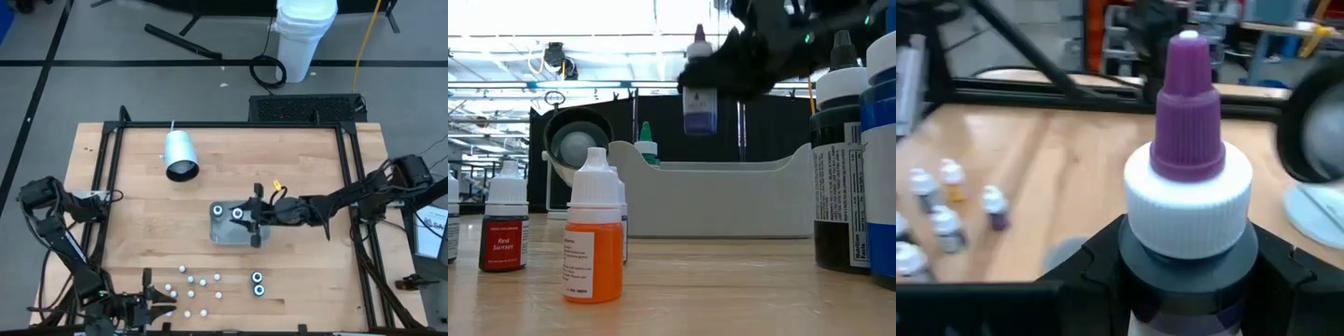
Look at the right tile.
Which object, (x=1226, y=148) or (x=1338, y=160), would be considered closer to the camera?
(x=1226, y=148)

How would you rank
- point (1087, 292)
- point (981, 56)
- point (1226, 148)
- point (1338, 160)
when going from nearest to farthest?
point (1087, 292) → point (1226, 148) → point (1338, 160) → point (981, 56)

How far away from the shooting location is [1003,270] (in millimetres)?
276

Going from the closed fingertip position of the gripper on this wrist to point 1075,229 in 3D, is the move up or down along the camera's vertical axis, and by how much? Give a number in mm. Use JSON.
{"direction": "down", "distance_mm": 44}

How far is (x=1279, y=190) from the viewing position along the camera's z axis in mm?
380

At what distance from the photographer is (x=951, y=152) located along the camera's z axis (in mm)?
418

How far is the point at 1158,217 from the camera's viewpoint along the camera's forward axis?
6.2cm

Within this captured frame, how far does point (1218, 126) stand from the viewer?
0.205 ft

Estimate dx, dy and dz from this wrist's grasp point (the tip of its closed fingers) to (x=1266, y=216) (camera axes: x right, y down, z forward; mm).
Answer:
(152, 38, 233)

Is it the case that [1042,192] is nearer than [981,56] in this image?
Yes

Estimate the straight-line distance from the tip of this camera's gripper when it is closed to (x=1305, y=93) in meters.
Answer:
0.26

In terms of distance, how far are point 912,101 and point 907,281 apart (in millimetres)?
308

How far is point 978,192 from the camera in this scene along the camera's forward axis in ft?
1.17

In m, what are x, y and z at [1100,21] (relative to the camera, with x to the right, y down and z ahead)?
(-0.136, -1.038, 2.160)

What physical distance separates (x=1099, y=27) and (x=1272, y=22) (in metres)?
1.17

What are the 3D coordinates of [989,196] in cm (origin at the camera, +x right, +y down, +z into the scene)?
(-12.0, 2.6, 29.2)

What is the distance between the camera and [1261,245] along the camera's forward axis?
0.241ft

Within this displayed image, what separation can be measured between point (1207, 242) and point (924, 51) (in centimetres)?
54.9

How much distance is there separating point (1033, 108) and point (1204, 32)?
169.7 cm

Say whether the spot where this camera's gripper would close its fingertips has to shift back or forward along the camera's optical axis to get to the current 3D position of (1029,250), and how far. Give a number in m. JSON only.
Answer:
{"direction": "forward", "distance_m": 0.186}

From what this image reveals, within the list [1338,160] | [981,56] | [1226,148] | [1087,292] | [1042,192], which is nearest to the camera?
[1087,292]

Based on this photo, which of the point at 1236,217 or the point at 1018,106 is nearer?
the point at 1236,217

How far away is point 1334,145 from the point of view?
25.6 cm

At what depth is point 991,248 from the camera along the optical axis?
0.968 ft

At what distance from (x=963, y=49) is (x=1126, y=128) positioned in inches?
132.72

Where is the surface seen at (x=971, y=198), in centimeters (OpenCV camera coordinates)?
(-16.3, 3.4, 34.9)
